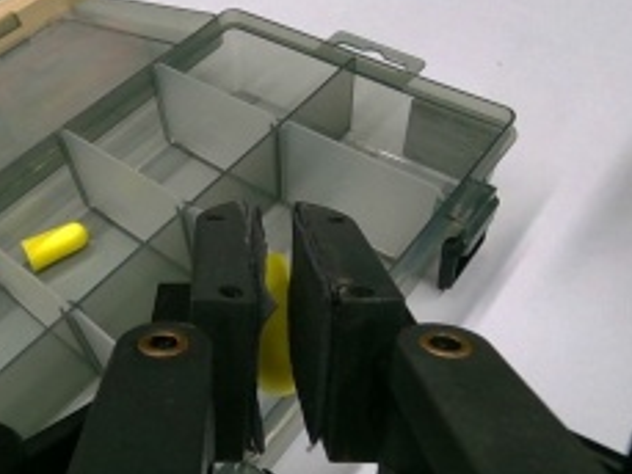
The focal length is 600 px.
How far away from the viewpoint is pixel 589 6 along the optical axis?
33.4cm

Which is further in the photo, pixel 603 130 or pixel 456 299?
pixel 603 130

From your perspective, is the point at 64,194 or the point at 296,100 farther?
the point at 296,100

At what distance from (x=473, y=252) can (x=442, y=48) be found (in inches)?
5.31

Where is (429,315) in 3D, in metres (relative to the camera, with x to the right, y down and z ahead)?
(0.037, 0.027, 0.210)

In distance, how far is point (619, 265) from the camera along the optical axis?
0.227m

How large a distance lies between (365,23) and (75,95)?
155 millimetres

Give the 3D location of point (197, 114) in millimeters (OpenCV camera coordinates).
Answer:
(-48, -49, 238)

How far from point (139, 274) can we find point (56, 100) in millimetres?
147

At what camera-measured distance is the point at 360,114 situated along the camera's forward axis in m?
0.255

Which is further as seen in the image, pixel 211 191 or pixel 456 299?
pixel 456 299

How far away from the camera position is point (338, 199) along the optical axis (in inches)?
8.69

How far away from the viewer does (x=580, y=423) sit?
0.618 feet

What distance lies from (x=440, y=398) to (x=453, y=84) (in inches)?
9.85

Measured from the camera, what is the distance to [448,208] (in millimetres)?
187

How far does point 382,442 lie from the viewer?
84mm

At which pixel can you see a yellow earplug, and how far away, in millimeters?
(277,323), 102 millimeters

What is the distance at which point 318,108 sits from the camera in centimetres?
22.9
